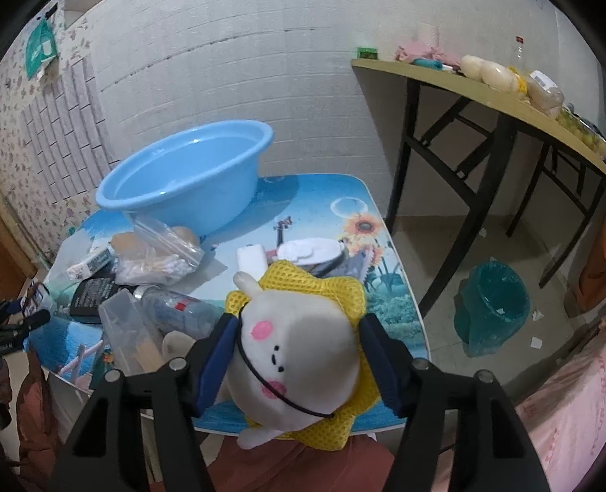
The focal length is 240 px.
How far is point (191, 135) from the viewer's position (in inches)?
14.00

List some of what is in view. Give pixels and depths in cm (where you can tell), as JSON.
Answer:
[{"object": "side table", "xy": [496, 102]}, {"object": "blue basin", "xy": [186, 179]}, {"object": "teal bin", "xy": [492, 307]}, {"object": "white plush toy", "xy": [302, 353], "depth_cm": 9.3}]

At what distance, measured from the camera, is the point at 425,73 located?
0.821 ft

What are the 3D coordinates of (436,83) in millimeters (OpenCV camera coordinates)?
(186, -228, 236)

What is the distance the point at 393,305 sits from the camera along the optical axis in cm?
19.8

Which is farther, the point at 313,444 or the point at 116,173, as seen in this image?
the point at 116,173

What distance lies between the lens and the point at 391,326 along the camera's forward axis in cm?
18.3

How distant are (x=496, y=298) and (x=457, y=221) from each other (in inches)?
20.52

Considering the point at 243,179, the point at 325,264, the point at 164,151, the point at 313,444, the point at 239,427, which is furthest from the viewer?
the point at 164,151

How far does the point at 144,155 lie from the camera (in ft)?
1.042

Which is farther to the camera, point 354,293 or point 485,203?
point 485,203

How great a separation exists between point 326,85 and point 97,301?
0.778m

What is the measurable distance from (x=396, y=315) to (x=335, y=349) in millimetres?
115

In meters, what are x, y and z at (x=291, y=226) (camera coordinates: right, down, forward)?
(-0.013, -0.023, 0.285)

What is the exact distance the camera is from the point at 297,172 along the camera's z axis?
0.845 meters

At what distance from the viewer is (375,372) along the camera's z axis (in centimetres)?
8.1

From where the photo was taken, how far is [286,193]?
1.122ft

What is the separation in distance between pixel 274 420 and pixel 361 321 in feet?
0.199
